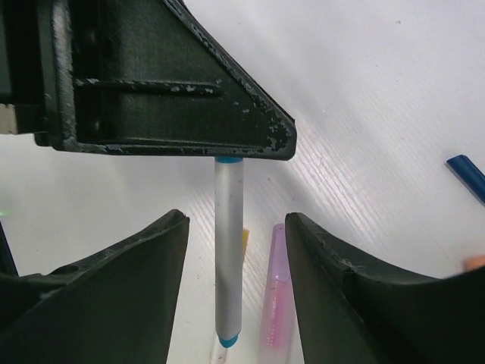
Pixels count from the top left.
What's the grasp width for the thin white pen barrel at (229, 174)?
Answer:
1.2 cm.
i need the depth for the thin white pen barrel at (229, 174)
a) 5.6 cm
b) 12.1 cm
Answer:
b
